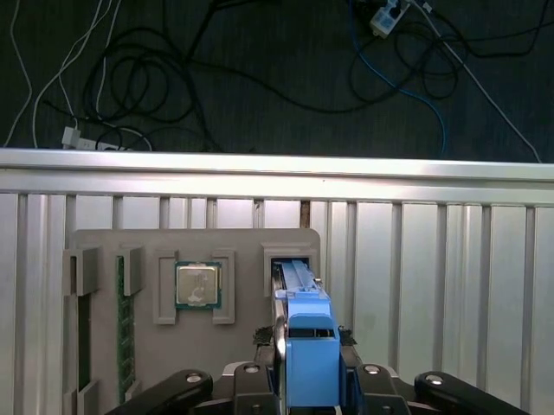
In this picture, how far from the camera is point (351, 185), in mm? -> 295 millimeters
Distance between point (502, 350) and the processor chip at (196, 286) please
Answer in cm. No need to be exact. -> 27 centimeters
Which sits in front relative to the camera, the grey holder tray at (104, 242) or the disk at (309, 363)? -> the disk
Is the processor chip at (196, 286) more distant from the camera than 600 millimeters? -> no
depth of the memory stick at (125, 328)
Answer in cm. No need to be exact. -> 27 centimeters
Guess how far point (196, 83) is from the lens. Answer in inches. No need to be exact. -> 44 inches
